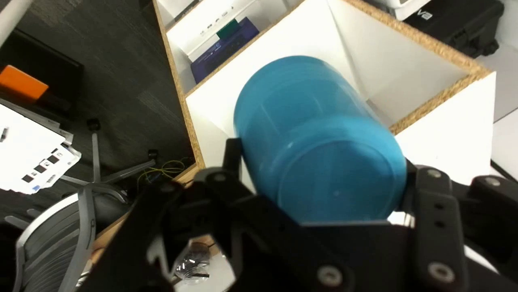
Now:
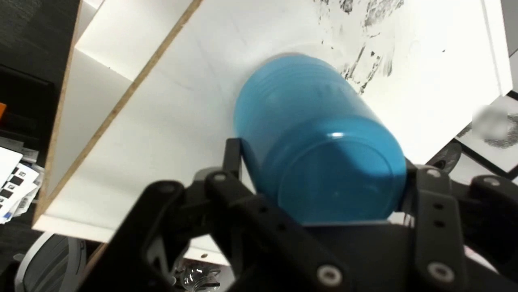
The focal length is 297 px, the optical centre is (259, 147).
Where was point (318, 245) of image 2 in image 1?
on the gripper
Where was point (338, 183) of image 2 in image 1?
moved
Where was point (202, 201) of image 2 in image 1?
on the gripper
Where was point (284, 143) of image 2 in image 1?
moved
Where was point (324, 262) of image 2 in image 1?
on the gripper
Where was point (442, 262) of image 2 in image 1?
on the gripper
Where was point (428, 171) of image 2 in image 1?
on the gripper
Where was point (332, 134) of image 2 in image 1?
moved
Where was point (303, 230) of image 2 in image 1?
on the gripper
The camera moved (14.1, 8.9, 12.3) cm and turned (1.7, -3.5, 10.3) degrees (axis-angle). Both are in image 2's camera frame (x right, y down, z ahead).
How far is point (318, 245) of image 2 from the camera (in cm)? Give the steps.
Same point in image 1: it moves with the camera, so can't triangulate
Estimated depth ≈ 7.6 cm
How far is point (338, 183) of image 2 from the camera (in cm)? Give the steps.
Same point in image 1: it moved, so can't triangulate
Estimated depth ≈ 12.8 cm
